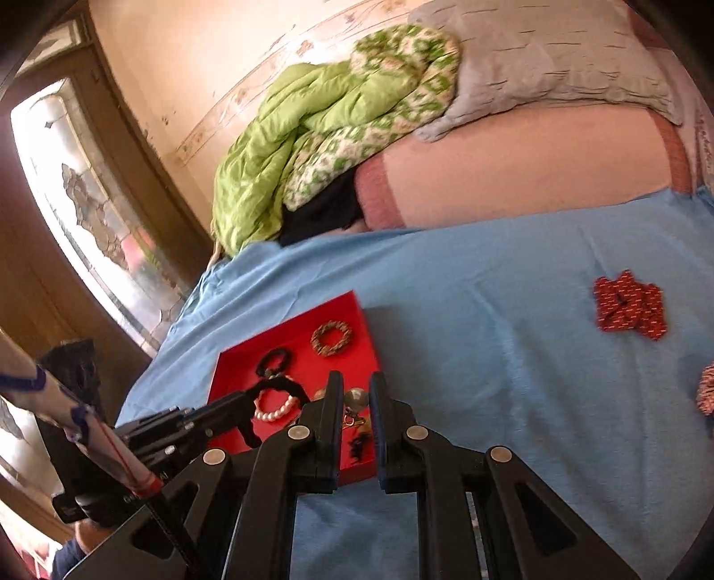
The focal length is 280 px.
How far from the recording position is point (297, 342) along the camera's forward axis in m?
0.392

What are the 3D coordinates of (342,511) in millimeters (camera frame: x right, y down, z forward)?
(-9, 175, 187)

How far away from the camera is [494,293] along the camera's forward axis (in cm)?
30.1

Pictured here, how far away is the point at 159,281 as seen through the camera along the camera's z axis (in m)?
0.953

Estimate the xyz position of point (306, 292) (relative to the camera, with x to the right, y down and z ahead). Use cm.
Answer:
(-8.3, -2.7, 49.1)

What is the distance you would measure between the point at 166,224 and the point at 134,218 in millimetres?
161

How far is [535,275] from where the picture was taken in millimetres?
287

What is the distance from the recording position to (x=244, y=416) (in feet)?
0.546

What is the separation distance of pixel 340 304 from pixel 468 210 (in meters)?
0.309

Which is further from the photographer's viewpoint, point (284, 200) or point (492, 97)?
point (284, 200)

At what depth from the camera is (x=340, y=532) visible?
171 millimetres

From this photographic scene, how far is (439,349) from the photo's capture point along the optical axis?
0.282m

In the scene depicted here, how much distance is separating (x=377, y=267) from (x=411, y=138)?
0.914 ft

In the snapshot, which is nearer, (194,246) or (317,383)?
(317,383)

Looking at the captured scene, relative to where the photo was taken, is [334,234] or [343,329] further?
[334,234]

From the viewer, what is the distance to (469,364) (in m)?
0.250

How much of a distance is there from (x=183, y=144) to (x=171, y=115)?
0.172 m

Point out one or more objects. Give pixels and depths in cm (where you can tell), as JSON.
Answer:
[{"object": "small metal earring", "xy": [356, 398], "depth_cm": 11.6}, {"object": "checked bow", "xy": [707, 393]}, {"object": "red polka-dot bow", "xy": [629, 306]}, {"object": "tray", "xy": [286, 335], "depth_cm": 39.7}]
